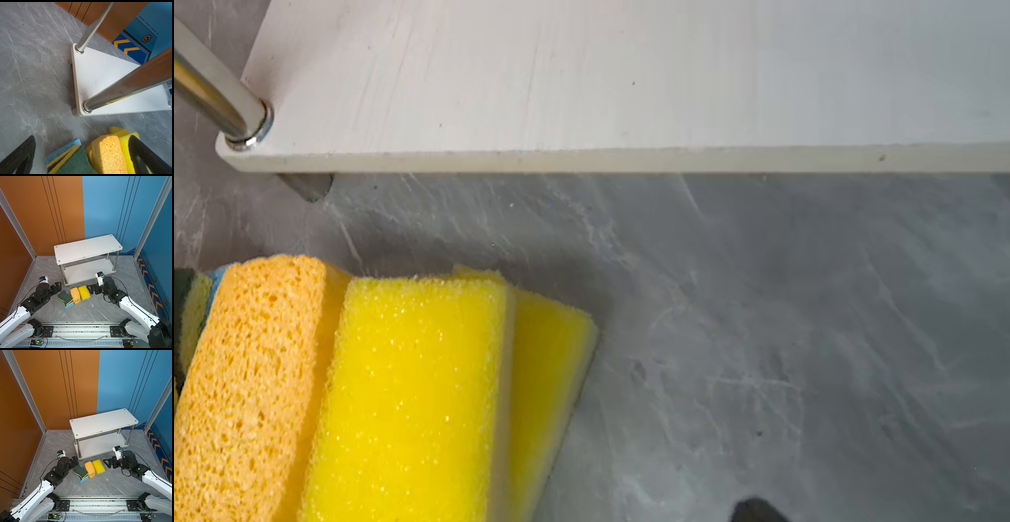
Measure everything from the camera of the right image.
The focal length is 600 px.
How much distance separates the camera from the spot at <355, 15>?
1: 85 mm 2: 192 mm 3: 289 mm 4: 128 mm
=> 3
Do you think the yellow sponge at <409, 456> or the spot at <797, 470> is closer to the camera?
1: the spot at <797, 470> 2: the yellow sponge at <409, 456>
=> 2
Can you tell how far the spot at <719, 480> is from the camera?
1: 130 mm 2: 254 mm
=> 2
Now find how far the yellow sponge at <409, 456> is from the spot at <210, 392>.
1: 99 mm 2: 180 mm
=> 1
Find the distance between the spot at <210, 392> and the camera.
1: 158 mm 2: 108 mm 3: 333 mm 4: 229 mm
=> 4
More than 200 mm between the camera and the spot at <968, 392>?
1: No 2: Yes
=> 2
